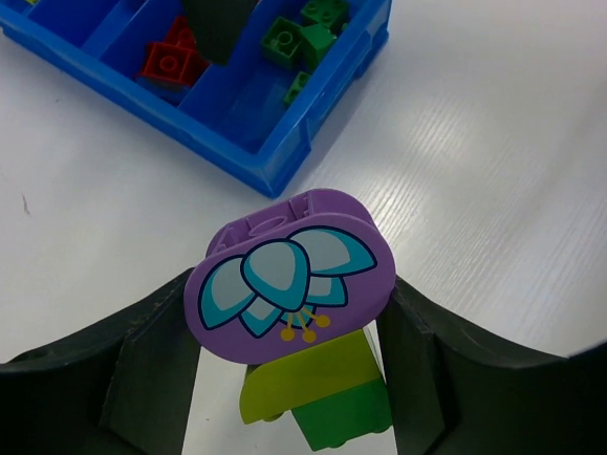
* **the surface at (x=242, y=428) distance to camera (millimetres):** 306
* **closest between the surface at (x=290, y=387) and the surface at (x=123, y=86):** surface at (x=290, y=387)
* **proximity winner the surface at (x=480, y=120) vs the surface at (x=323, y=291):** surface at (x=323, y=291)
* **front-most of the surface at (x=577, y=37), the surface at (x=115, y=440):** surface at (x=115, y=440)
